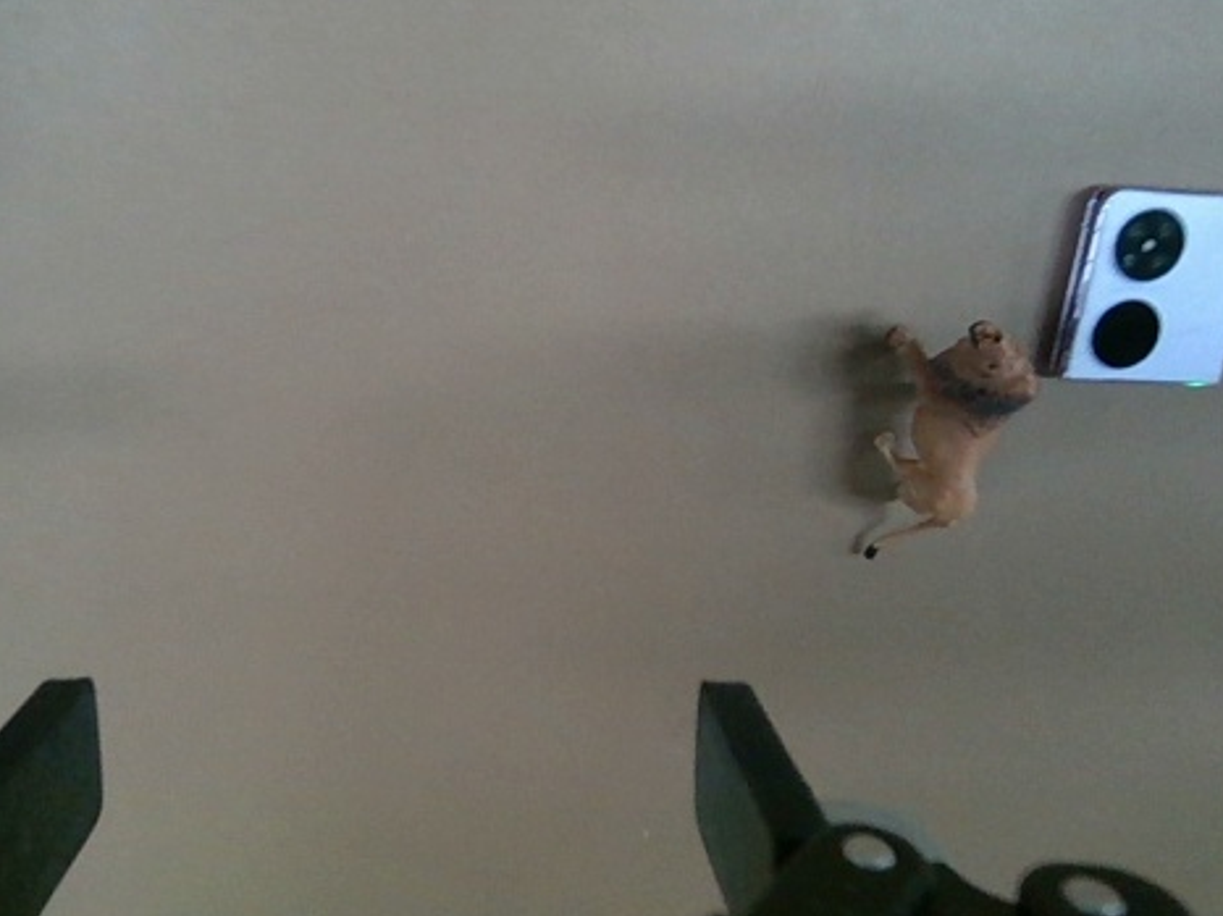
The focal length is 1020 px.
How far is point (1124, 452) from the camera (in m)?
0.48
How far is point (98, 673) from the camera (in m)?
0.49
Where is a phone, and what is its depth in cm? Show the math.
Pixel: (1163, 258)
Opposite edges: (1132, 378), (1179, 192)
Apparent size = √((1179 − 1132)² + (378 − 192)²) = 192 px
Real size ≈ 8.2 cm
Distance = focal length × real size / apparent size = 1020 × 8.2 / 192 = 43.6 cm
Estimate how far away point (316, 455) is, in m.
0.46
